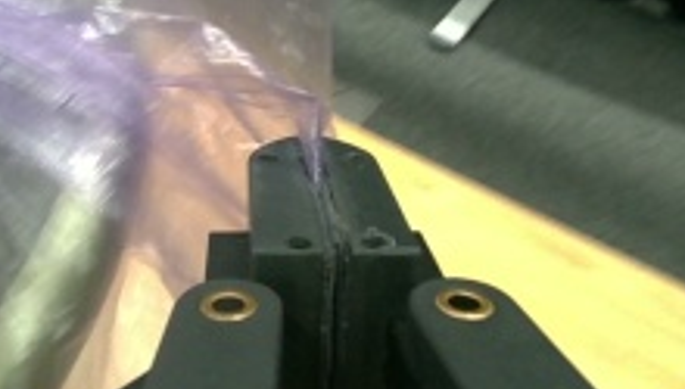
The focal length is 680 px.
**Tell me which of pixel 565,259 and pixel 456,66 is more distant from the lens. Tell me briefly.**
Pixel 456,66, it's more distant.

**Tell me which of pixel 505,241 and pixel 406,32 is more distant from the lens. Tell me briefly.**
Pixel 406,32, it's more distant.

**Tell me which of pixel 518,238 and pixel 334,262 is more distant from the lens. Tell me briefly.**
Pixel 518,238, it's more distant.

**Tell me the distance between the camera and pixel 459,200. No need to be exact. Tell me briefly.**
I'd say 15 in.

